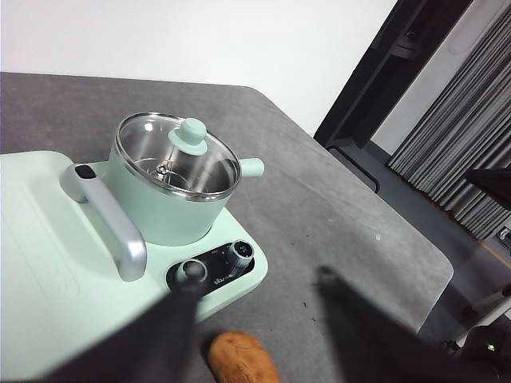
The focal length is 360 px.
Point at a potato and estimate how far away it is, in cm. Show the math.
Pixel: (242, 359)
Endpoints: (207, 357), (269, 357)
Apparent size = 269 - 207 = 62 px
Real size ≈ 7.0 cm
Depth = focal length × real size / apparent size = 360 × 7.0 / 62 = 40.6 cm
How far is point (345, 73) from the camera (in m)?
1.51
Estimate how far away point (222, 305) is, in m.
0.43
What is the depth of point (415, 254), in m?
0.85
